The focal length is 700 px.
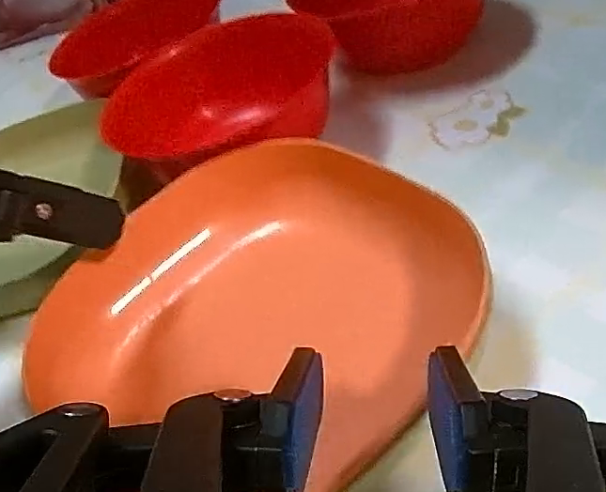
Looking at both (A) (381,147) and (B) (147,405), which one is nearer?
(B) (147,405)

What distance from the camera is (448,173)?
29.7cm

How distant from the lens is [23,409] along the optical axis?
274 millimetres

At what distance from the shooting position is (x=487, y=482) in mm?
93

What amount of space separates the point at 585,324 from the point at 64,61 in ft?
1.13

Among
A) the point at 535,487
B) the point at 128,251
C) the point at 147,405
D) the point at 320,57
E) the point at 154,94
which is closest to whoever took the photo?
the point at 535,487

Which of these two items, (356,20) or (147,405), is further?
(356,20)

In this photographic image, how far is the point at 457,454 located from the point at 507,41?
313mm

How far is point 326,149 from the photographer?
244 millimetres

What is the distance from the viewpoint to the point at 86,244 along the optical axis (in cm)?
24.1

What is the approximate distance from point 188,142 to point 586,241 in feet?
0.67

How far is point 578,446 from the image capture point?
3.10 inches

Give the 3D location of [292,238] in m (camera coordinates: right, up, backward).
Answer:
(-0.004, 0.003, -0.255)

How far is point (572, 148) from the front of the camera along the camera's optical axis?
282 millimetres

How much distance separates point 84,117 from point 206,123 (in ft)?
0.26

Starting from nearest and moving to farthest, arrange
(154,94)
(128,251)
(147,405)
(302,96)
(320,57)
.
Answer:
1. (147,405)
2. (128,251)
3. (302,96)
4. (320,57)
5. (154,94)

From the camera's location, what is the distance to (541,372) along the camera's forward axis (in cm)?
21.1

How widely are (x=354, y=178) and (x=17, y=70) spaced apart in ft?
1.43

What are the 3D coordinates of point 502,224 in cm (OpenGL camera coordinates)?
(7.7, 0.8, -26.4)

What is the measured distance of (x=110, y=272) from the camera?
24.7cm

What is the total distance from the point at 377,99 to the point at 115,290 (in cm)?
17.7

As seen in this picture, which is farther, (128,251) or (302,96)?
(302,96)

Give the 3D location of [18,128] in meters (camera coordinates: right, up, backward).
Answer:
(-0.175, 0.069, -0.400)
